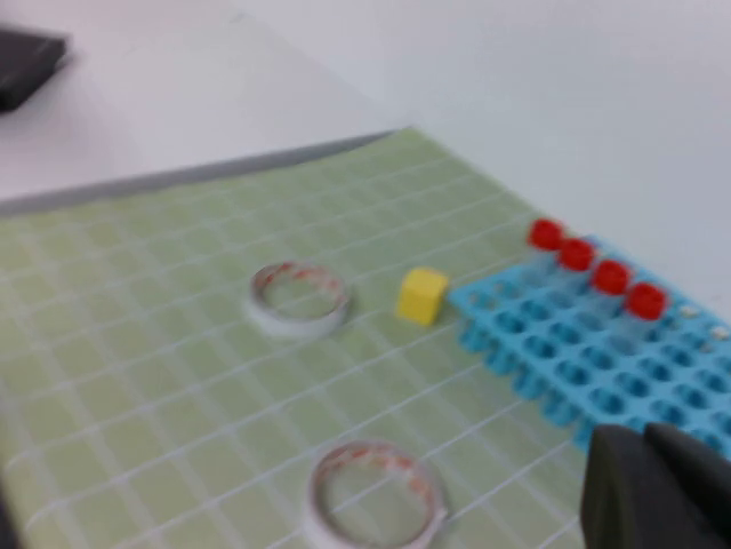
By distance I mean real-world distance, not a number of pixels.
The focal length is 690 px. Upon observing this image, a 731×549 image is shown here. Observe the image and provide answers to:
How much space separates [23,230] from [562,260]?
48.0cm

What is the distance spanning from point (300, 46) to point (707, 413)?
762 mm

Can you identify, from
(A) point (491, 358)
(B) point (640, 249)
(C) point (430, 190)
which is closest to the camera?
(A) point (491, 358)

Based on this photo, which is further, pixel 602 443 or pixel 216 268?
pixel 216 268

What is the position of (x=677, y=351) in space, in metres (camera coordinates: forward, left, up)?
(0.563, -0.260, -0.055)

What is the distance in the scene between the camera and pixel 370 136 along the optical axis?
0.874 metres

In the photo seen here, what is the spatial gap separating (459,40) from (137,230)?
425 mm

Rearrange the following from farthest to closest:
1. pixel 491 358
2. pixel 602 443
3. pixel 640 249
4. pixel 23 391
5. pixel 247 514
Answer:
1. pixel 640 249
2. pixel 491 358
3. pixel 23 391
4. pixel 247 514
5. pixel 602 443

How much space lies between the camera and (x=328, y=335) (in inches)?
22.99

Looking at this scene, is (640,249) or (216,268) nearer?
(216,268)

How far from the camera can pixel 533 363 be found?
535 mm

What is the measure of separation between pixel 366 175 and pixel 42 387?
1.389ft

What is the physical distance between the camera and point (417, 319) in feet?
2.012

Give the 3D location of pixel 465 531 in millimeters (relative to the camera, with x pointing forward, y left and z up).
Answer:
(463, -73, -166)

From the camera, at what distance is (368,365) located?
56.5cm

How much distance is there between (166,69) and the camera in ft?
3.000

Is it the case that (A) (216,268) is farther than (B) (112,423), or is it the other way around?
(A) (216,268)

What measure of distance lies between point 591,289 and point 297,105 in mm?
472

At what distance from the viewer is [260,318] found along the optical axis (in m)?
0.580

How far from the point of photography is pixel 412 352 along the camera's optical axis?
1.918 feet

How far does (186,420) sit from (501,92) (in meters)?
0.507

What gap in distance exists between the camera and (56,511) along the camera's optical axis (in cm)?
43.1

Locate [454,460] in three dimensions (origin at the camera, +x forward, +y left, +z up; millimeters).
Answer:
(507, -71, -130)
